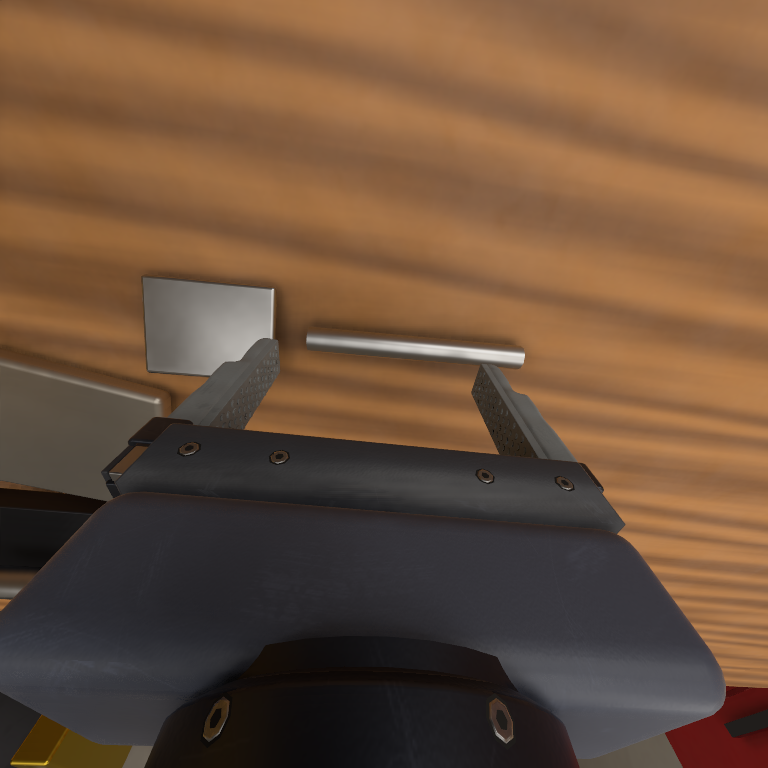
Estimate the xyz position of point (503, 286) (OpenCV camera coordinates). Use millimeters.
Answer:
(74, -60, 180)

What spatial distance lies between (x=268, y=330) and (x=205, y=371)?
0.048m

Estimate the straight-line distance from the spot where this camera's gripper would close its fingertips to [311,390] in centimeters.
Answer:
7.9

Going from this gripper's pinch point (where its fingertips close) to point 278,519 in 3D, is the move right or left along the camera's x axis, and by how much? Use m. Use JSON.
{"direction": "left", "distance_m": 0.018}

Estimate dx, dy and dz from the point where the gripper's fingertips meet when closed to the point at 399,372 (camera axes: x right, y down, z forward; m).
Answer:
(0.014, 0.001, 0.048)

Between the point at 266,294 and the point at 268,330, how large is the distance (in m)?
0.021

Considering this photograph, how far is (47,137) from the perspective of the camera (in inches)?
5.67

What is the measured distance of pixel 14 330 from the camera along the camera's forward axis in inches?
7.75

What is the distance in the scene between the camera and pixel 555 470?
0.254ft

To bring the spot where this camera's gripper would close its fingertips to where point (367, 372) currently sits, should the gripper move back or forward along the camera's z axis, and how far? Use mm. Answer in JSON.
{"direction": "forward", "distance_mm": 48}

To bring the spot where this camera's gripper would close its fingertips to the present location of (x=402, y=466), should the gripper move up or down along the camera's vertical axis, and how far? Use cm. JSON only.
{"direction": "down", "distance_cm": 3.0}

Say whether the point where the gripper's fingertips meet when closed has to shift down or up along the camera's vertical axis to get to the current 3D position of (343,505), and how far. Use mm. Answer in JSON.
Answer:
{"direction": "down", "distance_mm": 35}

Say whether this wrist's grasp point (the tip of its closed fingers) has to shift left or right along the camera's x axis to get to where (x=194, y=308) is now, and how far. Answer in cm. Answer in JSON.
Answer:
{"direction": "left", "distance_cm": 11.3}

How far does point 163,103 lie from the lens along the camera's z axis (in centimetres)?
13.7

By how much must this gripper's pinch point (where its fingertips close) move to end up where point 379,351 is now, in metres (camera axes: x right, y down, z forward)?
(0.000, -0.011, 0.022)

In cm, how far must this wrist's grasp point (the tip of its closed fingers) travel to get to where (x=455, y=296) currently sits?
6.9

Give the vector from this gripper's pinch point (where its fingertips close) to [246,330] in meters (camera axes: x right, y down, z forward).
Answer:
(-0.083, -0.024, 0.017)

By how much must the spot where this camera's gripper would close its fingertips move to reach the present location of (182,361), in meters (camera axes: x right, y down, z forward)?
(-0.124, -0.005, 0.019)

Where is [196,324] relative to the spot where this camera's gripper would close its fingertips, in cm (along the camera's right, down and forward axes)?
(-11.3, -2.7, 1.5)

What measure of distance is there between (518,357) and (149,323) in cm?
23.1
